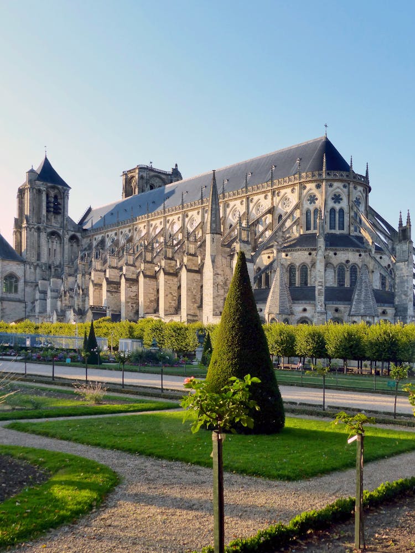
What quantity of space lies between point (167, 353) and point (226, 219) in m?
20.4

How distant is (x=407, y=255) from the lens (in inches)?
1533

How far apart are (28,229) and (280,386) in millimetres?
51934

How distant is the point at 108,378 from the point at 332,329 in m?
13.0

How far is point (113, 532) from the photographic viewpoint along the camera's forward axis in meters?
6.66

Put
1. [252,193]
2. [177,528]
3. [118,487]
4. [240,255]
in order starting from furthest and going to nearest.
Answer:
[252,193]
[240,255]
[118,487]
[177,528]

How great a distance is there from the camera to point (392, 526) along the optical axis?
721cm

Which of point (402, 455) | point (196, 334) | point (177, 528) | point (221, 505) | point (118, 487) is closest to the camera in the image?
point (221, 505)

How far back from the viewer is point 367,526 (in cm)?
718

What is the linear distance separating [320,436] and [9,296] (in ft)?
193

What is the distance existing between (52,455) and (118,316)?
4365 centimetres

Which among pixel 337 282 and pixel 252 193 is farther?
pixel 252 193

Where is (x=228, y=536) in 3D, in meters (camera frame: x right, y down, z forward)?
(0.26, 3.15, 6.64)

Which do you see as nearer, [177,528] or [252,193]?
[177,528]

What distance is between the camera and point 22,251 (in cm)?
6881

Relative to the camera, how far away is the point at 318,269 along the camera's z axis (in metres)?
38.9

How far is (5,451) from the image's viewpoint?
34.8 ft

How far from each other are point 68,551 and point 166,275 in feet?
140

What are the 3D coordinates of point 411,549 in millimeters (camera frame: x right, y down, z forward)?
(2390, 3199, 6410)

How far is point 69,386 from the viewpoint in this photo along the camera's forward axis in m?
22.8

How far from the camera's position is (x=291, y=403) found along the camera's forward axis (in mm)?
18438

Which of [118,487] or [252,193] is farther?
[252,193]

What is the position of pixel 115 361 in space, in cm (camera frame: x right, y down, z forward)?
(-634, 588, 3772)
